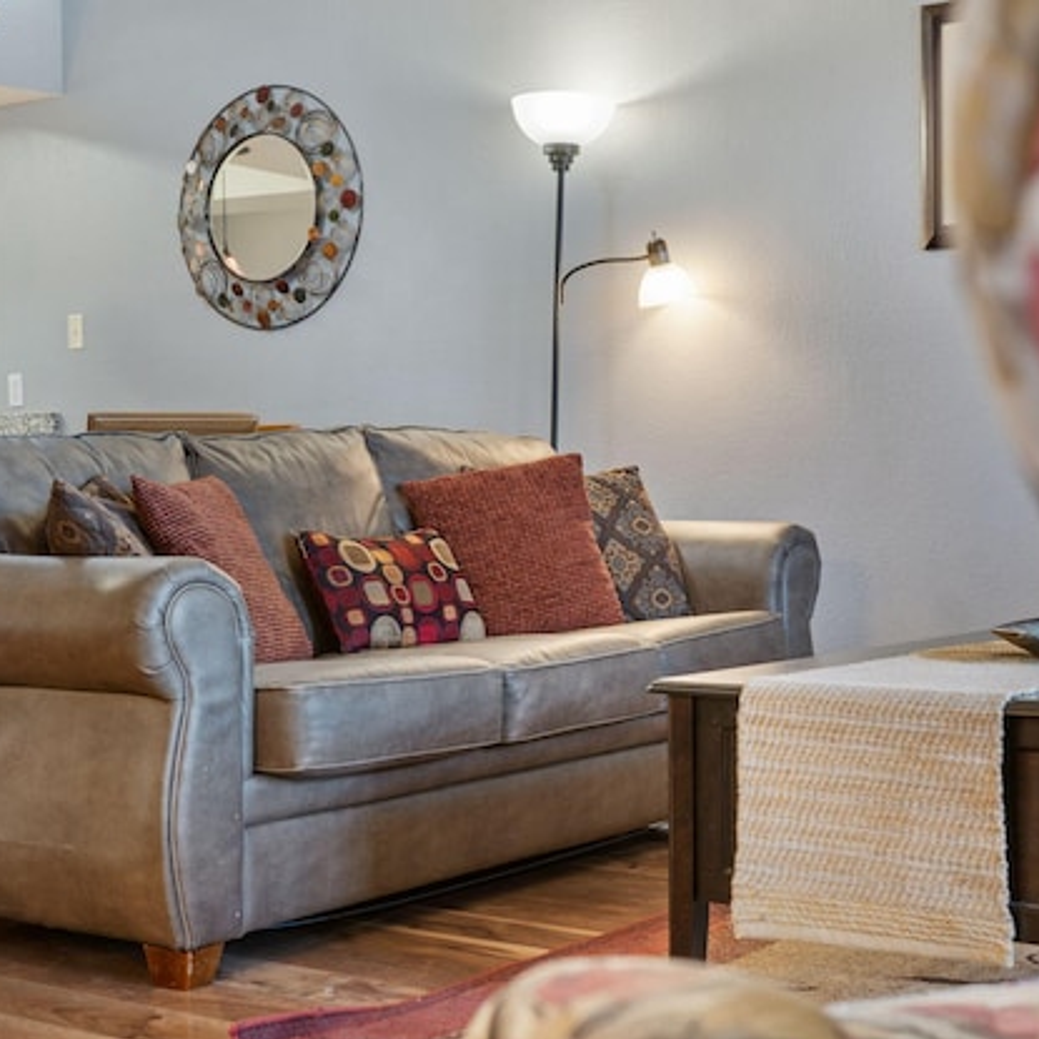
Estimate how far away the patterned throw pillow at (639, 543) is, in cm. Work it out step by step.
Endpoints: (610, 468), (663, 619)
Actual size ≈ 36.8 cm
Apparent size = √((663 - 610)² + (619 - 468)²) = 160 px
Focal length ≈ 1920 px
Depth = focal length · actual size / apparent size = 1920 · 36.8 / 160 = 441.6 cm
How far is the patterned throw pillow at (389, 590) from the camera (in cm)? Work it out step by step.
Endpoints: (295, 537), (483, 635)
Actual size ≈ 43.2 cm
Apparent size = √((483 - 295)² + (635 - 537)²) = 212 px
Depth = focal length · actual size / apparent size = 1920 · 43.2 / 212 = 391.2 cm
